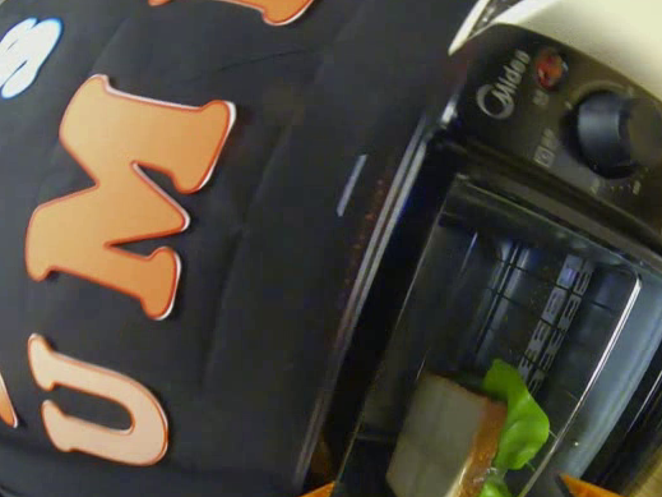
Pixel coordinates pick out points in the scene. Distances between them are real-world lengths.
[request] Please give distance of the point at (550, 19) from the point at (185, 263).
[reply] About 52.5cm
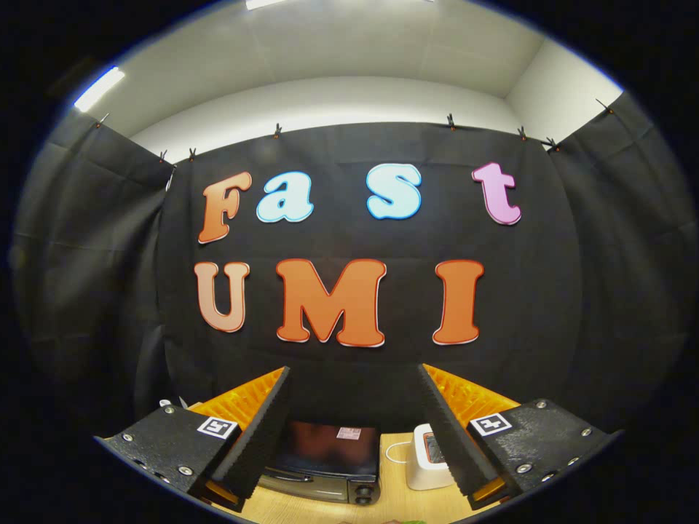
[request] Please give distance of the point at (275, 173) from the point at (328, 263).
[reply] About 46.5cm
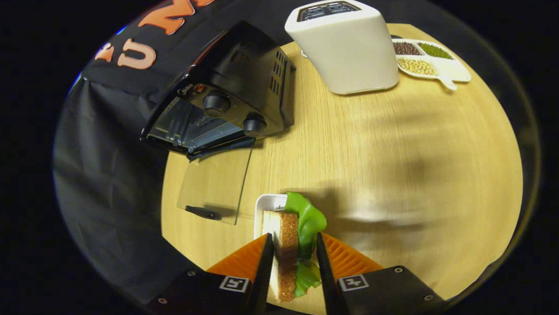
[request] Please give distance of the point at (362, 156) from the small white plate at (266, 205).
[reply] About 15.5cm
